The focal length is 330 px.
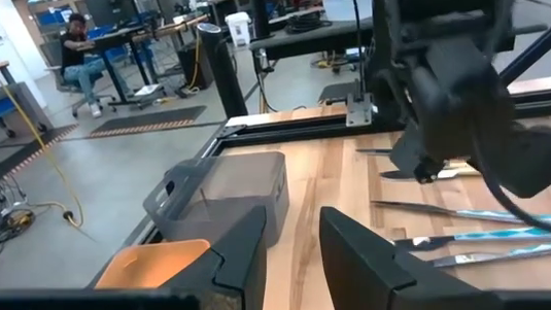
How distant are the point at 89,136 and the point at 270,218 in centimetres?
453.2

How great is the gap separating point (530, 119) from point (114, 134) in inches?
167.23

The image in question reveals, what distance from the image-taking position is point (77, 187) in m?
2.987

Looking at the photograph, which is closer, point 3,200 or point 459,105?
point 459,105

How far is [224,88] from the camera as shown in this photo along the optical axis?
2123 millimetres

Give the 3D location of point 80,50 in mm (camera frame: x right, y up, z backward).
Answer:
(-2567, 1370, -4299)

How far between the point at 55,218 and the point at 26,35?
3.648m

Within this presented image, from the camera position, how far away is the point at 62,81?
4.587 metres

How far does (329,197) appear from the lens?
534 mm

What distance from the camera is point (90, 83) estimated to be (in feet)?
15.352

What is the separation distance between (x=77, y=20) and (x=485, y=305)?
5245 mm

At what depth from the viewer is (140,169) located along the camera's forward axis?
3.032 m

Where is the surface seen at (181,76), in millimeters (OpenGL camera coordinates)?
(-1565, 1300, -5522)

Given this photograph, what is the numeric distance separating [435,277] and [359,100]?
0.767 metres

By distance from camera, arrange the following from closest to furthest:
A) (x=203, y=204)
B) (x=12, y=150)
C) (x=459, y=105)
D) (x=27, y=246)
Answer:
(x=459, y=105), (x=203, y=204), (x=27, y=246), (x=12, y=150)

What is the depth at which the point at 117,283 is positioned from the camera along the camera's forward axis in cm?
39.0

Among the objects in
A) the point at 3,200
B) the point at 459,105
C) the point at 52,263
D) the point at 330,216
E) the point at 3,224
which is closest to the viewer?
the point at 330,216

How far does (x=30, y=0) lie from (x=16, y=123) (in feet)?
6.221

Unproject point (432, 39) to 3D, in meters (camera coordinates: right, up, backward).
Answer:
(0.118, 0.087, -0.257)

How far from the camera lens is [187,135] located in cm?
354.2

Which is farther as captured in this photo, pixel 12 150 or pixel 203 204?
pixel 12 150

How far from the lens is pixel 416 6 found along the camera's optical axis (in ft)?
0.843

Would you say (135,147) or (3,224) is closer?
(3,224)
